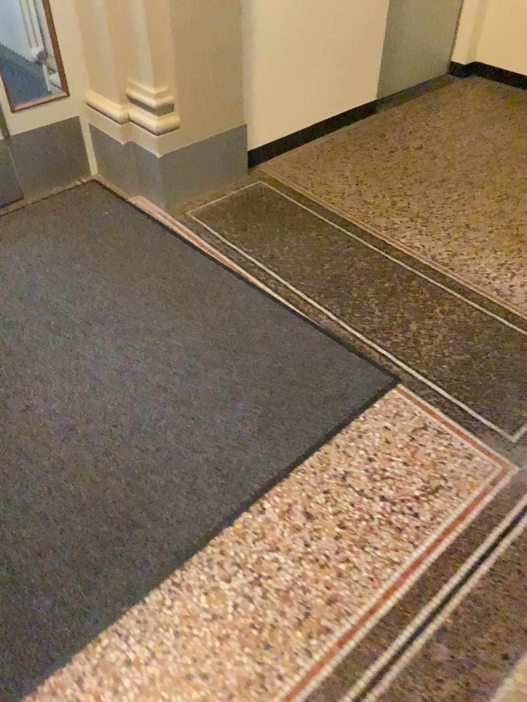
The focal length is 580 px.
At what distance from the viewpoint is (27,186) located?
2875 millimetres

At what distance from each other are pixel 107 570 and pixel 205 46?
218cm

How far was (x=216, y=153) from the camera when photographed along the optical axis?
114 inches

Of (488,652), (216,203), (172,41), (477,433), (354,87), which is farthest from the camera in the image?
(354,87)

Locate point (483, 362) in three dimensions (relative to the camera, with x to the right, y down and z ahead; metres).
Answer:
(0.80, 0.07, 2.10)

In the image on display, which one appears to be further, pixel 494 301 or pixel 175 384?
pixel 494 301

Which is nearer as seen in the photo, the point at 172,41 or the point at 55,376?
the point at 55,376

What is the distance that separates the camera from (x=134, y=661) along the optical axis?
1.38 m

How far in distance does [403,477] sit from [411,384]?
0.39m

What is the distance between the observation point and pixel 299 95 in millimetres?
3174

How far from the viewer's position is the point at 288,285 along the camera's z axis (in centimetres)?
244

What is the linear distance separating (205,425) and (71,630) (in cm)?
70

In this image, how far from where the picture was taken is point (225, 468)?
1771 millimetres

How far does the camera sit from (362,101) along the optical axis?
352cm

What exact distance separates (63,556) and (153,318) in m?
0.98

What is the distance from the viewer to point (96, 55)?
2695 mm

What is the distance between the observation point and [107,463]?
178cm

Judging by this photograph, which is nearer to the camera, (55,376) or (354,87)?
(55,376)

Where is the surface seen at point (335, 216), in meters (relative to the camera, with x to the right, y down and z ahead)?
(0.35, -0.62, 2.83)

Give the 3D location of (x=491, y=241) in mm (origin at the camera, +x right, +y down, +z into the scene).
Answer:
(1054, -471, 2680)

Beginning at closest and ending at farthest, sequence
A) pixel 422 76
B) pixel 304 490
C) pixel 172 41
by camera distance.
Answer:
pixel 304 490, pixel 172 41, pixel 422 76

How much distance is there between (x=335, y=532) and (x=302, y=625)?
10.7 inches

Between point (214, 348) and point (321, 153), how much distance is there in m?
1.68
